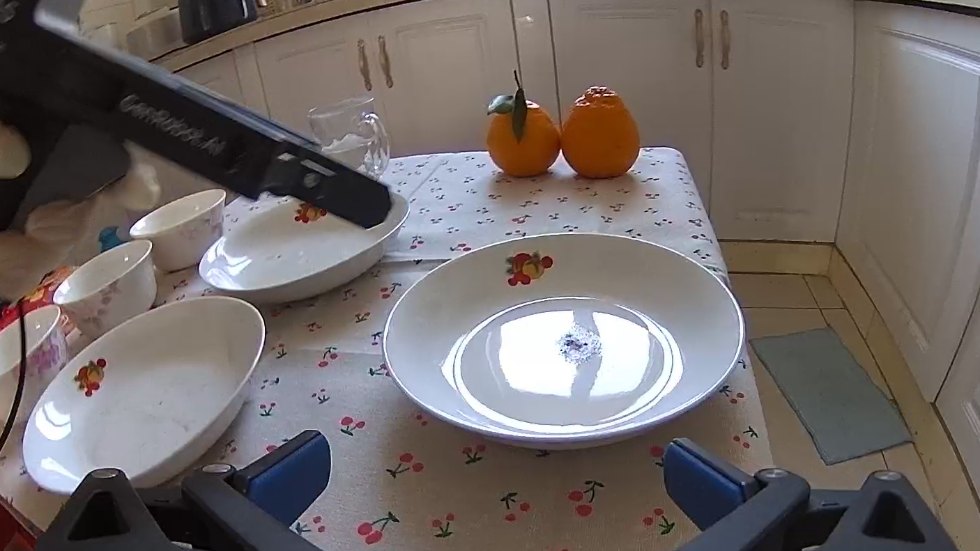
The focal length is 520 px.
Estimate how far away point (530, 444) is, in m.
0.191
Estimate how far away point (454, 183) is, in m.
0.537
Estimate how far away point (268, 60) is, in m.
1.224
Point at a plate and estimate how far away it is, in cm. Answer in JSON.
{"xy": [549, 339], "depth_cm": 28.4}
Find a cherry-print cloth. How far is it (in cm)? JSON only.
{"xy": [421, 497], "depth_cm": 21.0}
